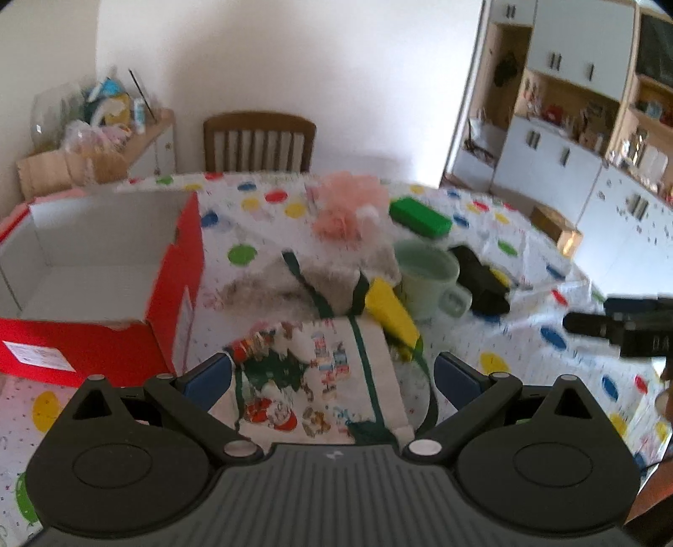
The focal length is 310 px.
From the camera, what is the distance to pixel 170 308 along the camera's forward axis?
24.2cm

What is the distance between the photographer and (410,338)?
0.326 metres

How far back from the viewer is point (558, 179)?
6.047 feet

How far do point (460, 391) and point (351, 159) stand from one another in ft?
4.583

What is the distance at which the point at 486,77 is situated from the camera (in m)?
2.446

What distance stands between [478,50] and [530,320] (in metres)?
3.161

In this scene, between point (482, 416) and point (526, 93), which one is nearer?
point (482, 416)

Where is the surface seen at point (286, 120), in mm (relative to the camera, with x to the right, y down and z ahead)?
(-187, -623, 1108)

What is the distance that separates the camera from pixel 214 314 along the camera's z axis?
33.8 centimetres

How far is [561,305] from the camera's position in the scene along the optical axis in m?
0.448

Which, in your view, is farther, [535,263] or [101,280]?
[535,263]

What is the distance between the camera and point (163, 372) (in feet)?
0.721

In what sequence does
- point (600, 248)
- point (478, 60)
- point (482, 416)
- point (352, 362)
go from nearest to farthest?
point (482, 416)
point (352, 362)
point (600, 248)
point (478, 60)

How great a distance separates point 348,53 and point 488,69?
2.352m

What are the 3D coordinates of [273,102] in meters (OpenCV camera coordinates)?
(-0.247, -0.720, 1.118)

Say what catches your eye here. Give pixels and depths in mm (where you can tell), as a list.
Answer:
- yellow sponge (390, 314): 307 mm
- pale green mug (425, 273)
- Christmas-print cloth (311, 375): 266 mm
- pink mesh puff (347, 204)
- open red box (168, 286): 238 mm
- tabletop (261, 218): 511 mm

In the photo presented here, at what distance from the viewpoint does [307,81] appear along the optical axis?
109.3 cm

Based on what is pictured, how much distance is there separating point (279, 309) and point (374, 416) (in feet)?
0.553
